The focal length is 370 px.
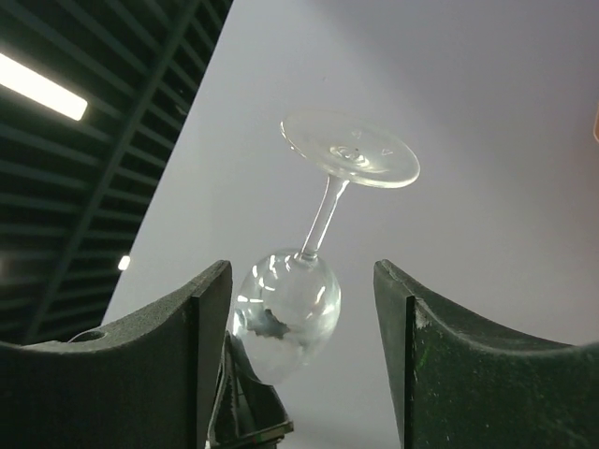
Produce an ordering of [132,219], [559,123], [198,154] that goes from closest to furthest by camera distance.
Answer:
[559,123], [198,154], [132,219]

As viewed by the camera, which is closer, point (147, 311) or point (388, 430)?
point (147, 311)

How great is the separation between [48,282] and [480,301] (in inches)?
97.01

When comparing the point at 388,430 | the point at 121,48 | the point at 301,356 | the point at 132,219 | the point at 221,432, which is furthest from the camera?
the point at 132,219

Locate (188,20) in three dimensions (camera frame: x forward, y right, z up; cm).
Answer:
(214.6, -69.2, 123.6)

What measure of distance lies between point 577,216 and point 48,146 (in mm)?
2091

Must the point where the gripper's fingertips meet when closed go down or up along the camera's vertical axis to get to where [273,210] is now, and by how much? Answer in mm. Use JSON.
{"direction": "up", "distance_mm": 51}

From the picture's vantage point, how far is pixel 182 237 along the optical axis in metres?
0.713

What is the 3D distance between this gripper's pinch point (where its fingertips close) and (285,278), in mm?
74

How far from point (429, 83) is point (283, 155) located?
0.913 feet

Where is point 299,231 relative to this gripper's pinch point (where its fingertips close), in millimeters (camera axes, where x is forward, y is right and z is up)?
(513, -9, 12)

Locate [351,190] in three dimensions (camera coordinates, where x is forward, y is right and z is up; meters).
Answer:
(0.644, 0.080, 0.068)

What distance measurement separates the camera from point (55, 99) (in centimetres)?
167.7

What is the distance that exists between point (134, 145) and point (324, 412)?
2.174m

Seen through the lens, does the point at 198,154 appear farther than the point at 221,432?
Yes

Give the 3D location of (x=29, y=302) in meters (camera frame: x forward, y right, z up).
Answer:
(2.156, -1.642, -0.435)

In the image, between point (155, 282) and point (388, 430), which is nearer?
point (388, 430)

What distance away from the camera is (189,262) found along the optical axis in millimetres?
710

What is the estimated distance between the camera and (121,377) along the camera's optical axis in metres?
0.060

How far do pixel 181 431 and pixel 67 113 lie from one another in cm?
211.3

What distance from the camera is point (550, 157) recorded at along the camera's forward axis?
22.96 inches

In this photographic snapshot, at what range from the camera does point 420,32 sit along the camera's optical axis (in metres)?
0.619

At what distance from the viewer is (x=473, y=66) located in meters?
0.605

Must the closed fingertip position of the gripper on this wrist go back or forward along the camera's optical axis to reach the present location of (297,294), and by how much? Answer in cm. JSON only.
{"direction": "forward", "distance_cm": 6.8}

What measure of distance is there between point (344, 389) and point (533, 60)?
63.7 centimetres

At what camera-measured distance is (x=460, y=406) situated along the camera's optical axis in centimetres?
6.8

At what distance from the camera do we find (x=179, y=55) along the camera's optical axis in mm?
2316
